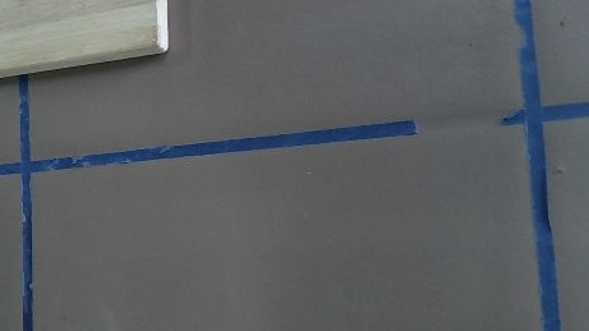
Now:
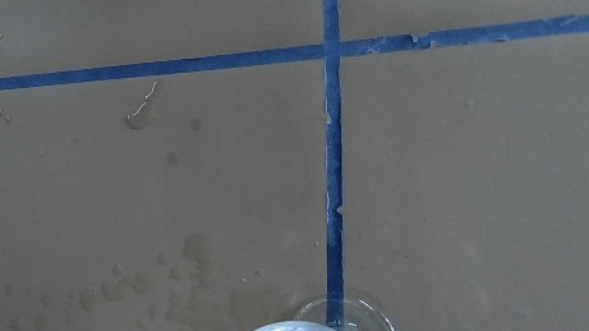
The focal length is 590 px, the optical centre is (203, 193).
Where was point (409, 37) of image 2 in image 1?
[71, 159]
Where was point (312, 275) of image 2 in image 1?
out of view
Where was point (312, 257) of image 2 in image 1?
[14, 321]
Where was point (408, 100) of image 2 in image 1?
[71, 205]
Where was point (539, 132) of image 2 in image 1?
[148, 229]
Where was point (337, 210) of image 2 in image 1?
[29, 286]
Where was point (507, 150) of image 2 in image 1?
[129, 242]
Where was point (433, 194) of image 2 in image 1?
[87, 274]
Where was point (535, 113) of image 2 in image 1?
[145, 215]
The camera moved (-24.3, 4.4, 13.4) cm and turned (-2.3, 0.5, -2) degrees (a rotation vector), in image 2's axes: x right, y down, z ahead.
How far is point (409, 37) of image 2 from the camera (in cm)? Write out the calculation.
Match in image 1: (71, 159)
Lens distortion: small
Without the rotation = (71, 159) rotated by (2.3, -0.5, 2) degrees = (67, 130)
Disparity in x = 67 − 409 = -342 px
Pixels from centre = 67 − 203 = -136 px
Depth = (focal length × move right − pixels from centre × move ahead) / disparity = (590 × (-24.3) − (-136) × 13.4) / (-342) = (-14337 − (-1822.4)) / (-342) = -12514.6 / (-342) = 36.6 cm
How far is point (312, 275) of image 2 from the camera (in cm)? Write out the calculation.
Match in image 1: out of view, so can't triangulate
Estimated depth ≈ 38.2 cm
